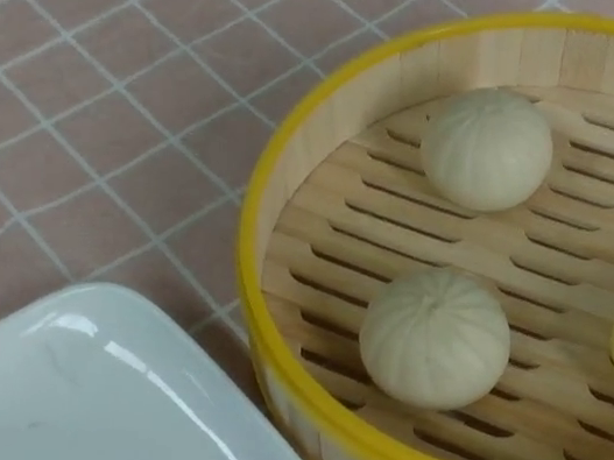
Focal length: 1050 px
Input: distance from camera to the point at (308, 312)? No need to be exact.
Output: 16 in
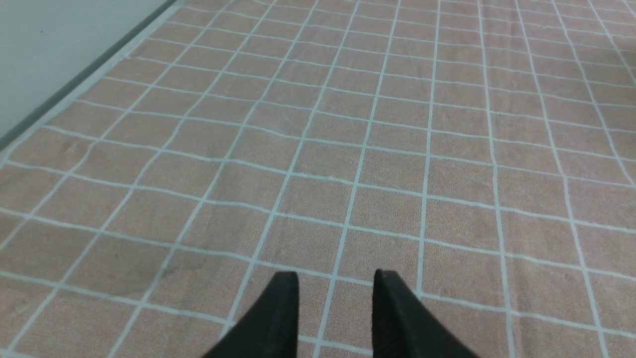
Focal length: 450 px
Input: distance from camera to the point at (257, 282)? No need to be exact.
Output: 9 in
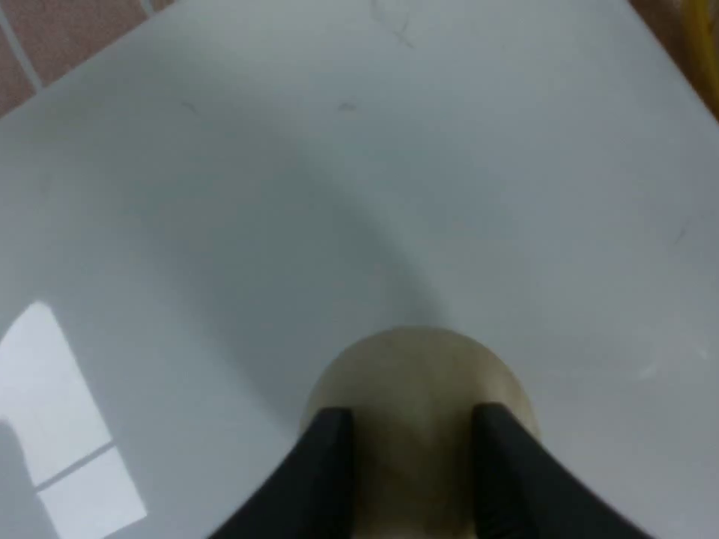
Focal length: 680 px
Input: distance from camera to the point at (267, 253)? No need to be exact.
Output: 7 in
